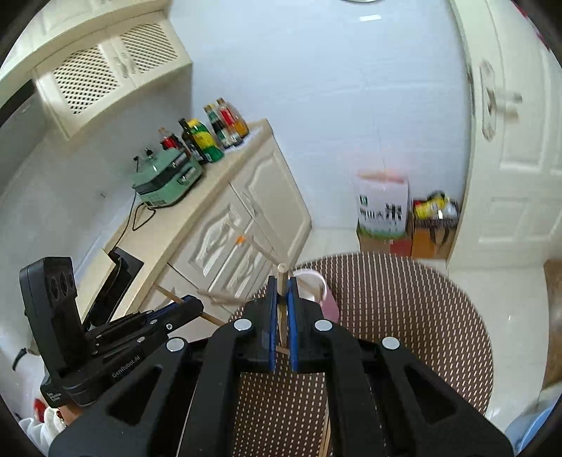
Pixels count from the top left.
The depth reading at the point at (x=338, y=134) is 914 mm.
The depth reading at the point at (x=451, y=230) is 766 mm.
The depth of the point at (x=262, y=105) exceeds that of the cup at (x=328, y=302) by 626 mm.
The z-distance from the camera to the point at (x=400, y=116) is 707 mm.
